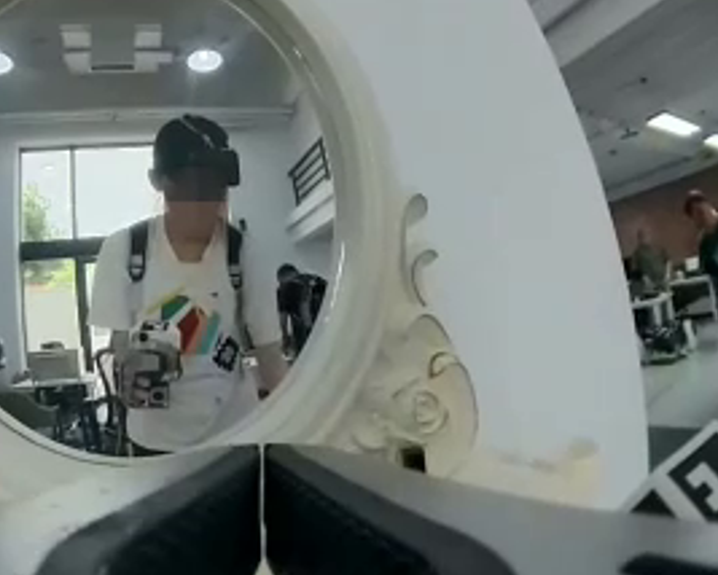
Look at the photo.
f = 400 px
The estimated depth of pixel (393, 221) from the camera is 0.434 m.
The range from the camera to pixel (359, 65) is 0.444 m.
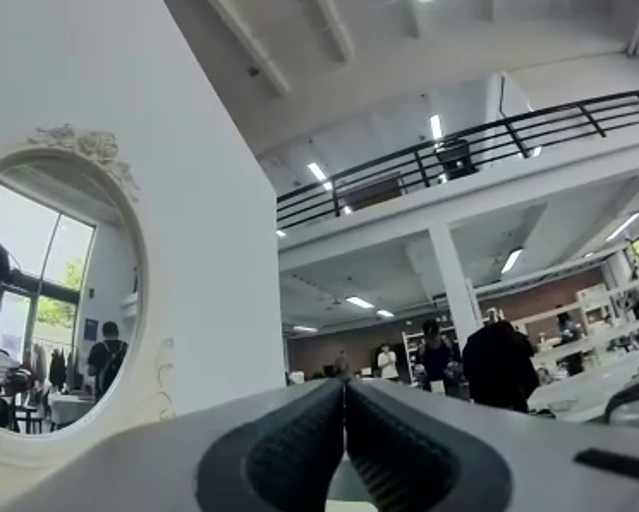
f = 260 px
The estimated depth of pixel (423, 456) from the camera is 0.055 m.
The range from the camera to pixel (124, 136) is 0.585 m.
